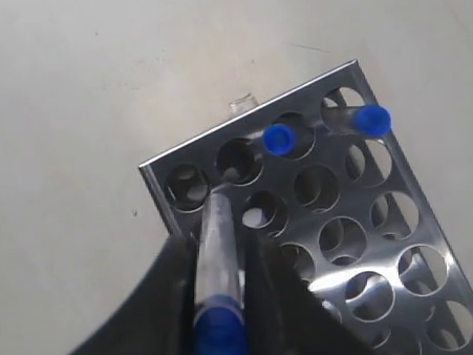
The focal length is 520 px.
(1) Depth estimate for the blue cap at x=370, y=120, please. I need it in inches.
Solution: About 7.6 inches
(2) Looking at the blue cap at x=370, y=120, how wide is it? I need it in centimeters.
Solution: About 1.5 centimeters
